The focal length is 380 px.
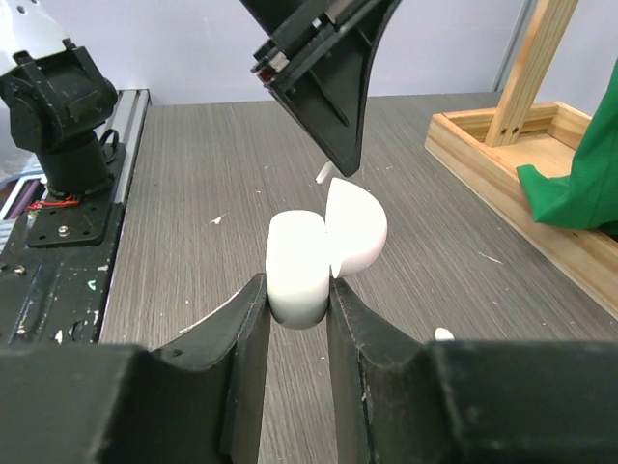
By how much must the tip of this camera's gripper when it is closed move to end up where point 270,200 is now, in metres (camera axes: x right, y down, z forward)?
(-0.037, -0.060, 0.298)

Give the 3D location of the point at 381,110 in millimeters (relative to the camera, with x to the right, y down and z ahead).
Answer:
(136, -218, 657)

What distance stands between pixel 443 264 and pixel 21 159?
1.741ft

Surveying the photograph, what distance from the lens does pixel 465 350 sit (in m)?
0.03

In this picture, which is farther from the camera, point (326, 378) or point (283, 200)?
point (283, 200)

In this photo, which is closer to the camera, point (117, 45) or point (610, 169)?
point (610, 169)

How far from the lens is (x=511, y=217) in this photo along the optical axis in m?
0.43

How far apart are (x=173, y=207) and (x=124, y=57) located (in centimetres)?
37.2

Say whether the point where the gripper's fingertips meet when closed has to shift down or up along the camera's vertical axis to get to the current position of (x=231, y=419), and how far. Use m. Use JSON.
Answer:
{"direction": "down", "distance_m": 0.017}

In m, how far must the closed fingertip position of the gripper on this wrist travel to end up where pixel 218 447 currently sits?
0.08

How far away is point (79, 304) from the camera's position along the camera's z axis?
322 mm

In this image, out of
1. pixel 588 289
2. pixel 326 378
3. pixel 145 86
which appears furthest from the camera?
pixel 145 86

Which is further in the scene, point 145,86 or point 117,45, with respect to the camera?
point 145,86

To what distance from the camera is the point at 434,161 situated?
53.2 centimetres

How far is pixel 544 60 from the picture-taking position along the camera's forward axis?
0.48 m

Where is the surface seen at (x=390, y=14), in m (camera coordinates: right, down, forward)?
(0.051, -0.129, 0.220)

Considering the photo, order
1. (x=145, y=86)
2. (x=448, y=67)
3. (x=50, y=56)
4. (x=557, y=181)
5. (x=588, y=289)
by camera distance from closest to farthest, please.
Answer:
(x=50, y=56)
(x=588, y=289)
(x=557, y=181)
(x=145, y=86)
(x=448, y=67)

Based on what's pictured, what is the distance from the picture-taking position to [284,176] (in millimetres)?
487

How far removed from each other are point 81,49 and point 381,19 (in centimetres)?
29.4

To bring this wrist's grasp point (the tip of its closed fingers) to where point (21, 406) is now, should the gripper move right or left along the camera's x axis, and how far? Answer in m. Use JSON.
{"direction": "left", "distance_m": 0.021}

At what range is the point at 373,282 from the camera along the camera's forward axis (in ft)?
1.18

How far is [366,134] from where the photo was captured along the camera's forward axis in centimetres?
58.5

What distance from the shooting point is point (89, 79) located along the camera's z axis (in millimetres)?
361

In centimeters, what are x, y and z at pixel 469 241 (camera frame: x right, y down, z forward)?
(18.0, 0.5, 40.9)

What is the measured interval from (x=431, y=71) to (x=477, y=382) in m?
0.83

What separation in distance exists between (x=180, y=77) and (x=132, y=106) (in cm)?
10.5

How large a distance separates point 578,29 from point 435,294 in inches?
24.26
